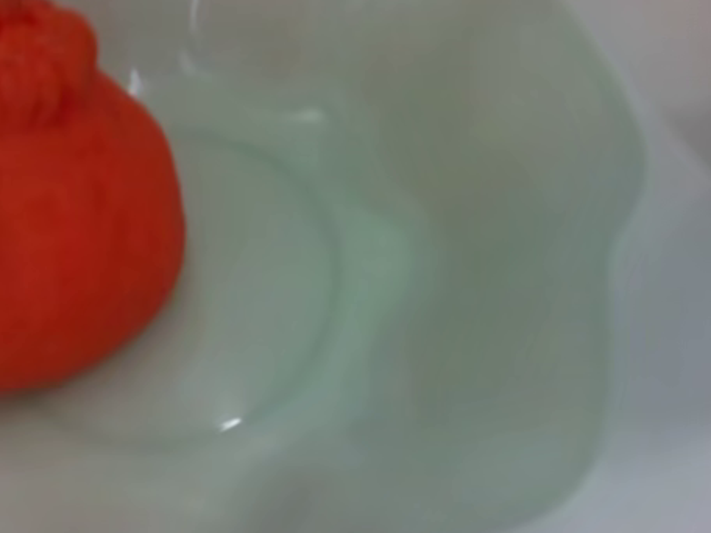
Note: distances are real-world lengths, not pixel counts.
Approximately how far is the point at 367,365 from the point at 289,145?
0.068 metres

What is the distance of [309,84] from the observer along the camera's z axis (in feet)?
0.896

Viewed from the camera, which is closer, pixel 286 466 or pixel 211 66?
pixel 286 466

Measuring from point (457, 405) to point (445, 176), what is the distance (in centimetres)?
6.4

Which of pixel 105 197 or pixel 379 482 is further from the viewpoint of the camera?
pixel 379 482

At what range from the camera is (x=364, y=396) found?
235 mm

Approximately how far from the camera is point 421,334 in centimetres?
24.3

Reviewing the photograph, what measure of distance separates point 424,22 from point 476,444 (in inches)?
4.47

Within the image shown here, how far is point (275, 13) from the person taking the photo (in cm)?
26.9

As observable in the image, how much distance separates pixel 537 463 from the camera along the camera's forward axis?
0.765 feet

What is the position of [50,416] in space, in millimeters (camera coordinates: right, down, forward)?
(-73, 36, 229)

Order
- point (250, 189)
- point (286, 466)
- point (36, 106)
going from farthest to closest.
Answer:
1. point (250, 189)
2. point (286, 466)
3. point (36, 106)

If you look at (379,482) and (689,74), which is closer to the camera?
(379,482)

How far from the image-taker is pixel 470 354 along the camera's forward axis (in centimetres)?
24.0

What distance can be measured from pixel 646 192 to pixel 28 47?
17.2cm

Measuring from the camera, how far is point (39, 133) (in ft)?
0.619

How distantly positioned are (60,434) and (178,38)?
0.115 meters

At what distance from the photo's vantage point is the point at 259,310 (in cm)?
24.3

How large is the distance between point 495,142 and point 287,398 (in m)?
0.087

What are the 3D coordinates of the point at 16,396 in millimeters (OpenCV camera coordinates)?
(-82, 31, 230)

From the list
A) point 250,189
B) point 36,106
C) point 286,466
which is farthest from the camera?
point 250,189

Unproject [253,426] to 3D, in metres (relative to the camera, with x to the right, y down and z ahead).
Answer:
(-0.025, 0.039, 0.230)

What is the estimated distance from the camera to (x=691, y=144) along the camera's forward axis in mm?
281
